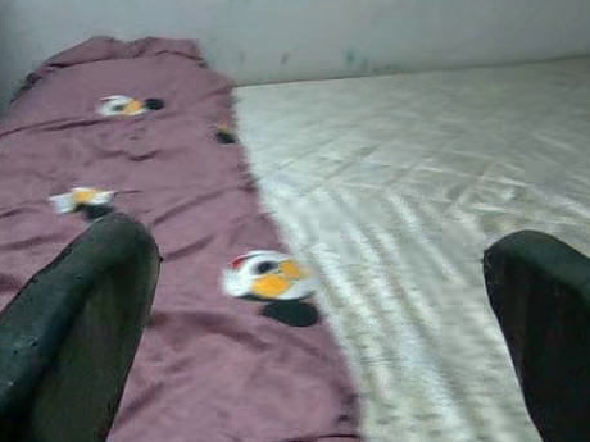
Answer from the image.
Q1. Quick one: depth of point [217, 90]?
A1. From the viewpoint of this photo, point [217, 90] is 117.6 centimeters away.

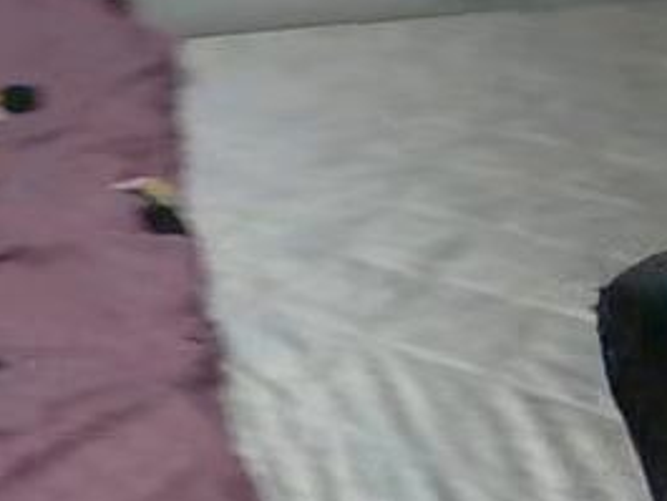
Q2. Quick one: depth of point [585, 250]?
A2. From the viewpoint of this photo, point [585, 250] is 85.0 centimeters away.

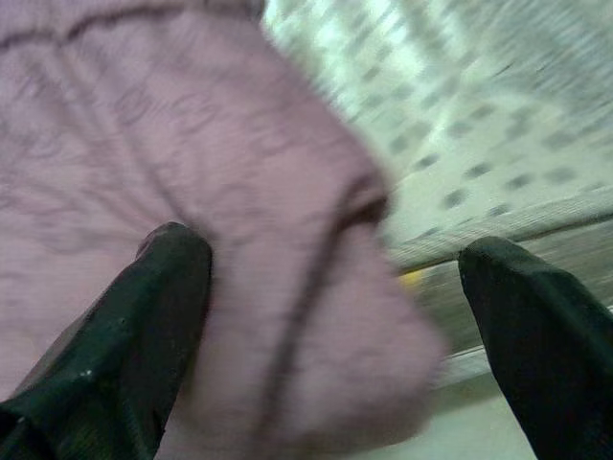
Q3. Quick one: depth of point [188, 276]?
A3. From the viewpoint of this photo, point [188, 276] is 8.4 centimeters away.

